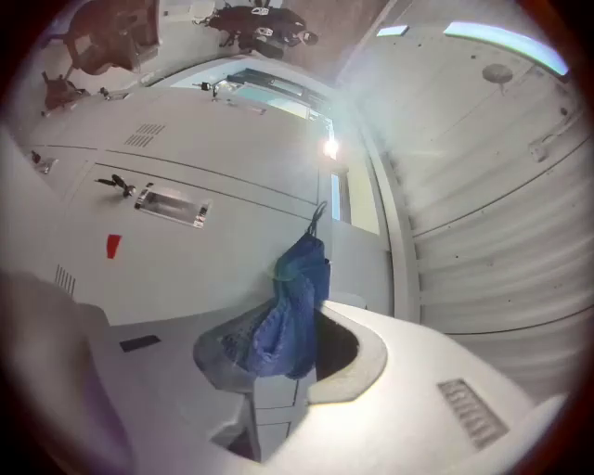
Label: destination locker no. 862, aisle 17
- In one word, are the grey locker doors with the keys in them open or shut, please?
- Shut
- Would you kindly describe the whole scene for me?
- A pale gripper is in front of a row of light grey lockers or cabinets, with a blue fabric item at its jaws. The lockers have vents, label holders and keys hanging from their locks, and one has a small red mark. The view is a rounded fisheye image, with a bright light and a dark chair-like object also visible.
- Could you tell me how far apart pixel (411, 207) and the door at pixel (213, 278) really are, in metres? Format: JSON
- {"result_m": 1.398}
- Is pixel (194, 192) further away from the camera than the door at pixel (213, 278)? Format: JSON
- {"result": true}
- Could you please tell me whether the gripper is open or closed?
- Closed on a blue item
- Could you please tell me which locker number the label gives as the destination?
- Locker no. 862
